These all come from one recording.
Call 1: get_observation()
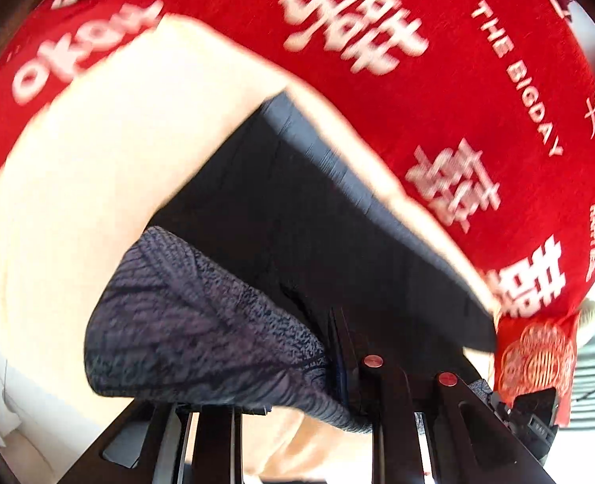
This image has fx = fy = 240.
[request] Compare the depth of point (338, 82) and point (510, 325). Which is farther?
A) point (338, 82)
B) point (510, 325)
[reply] B
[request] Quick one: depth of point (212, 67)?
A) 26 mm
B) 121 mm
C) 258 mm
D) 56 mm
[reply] C
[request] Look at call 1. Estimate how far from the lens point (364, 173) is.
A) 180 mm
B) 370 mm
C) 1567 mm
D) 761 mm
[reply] B
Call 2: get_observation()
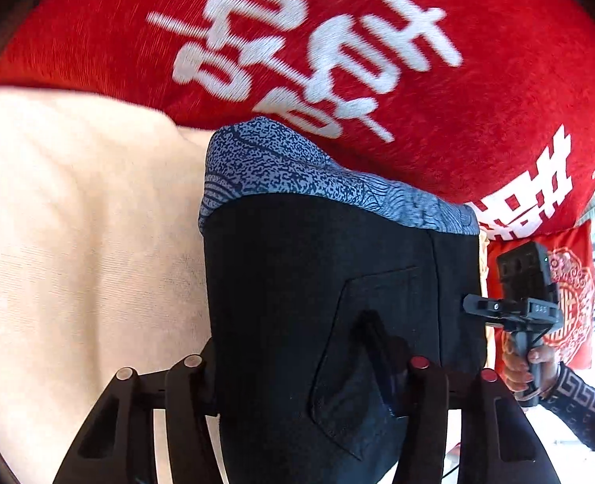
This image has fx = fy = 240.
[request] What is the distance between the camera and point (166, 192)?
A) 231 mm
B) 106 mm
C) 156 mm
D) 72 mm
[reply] C
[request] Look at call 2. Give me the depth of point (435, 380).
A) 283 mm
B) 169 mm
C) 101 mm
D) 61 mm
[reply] D
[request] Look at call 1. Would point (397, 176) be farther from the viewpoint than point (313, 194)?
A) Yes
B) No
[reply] A
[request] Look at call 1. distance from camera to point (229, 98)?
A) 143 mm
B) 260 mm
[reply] B
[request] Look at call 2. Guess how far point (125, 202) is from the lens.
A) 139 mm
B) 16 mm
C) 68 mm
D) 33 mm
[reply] A
